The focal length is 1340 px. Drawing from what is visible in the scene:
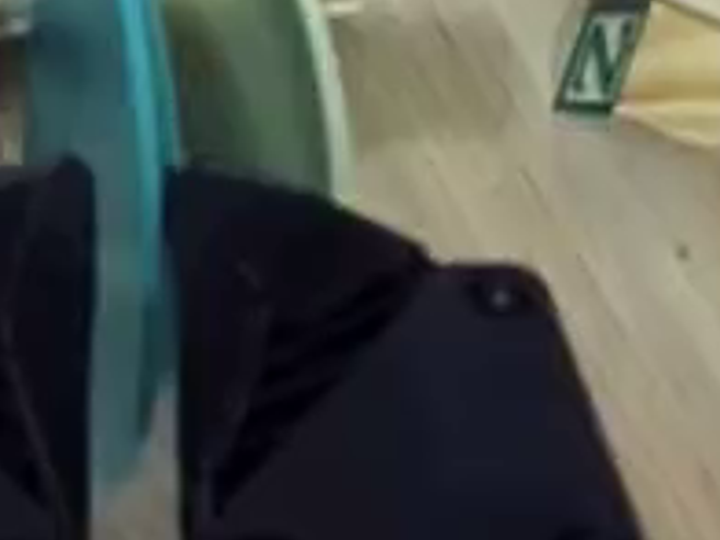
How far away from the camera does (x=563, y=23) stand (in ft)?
1.151

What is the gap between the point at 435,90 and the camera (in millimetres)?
342

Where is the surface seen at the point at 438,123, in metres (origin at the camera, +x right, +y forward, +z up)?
(0.019, 0.344, 0.037)

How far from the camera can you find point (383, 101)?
1.109ft

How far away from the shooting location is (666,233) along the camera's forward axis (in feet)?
1.209

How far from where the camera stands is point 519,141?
0.351 metres

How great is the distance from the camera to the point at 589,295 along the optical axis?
14.32 inches

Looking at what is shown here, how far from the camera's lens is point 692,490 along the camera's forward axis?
15.01 inches

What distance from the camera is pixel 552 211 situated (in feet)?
1.171

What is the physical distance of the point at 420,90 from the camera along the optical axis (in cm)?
34.1
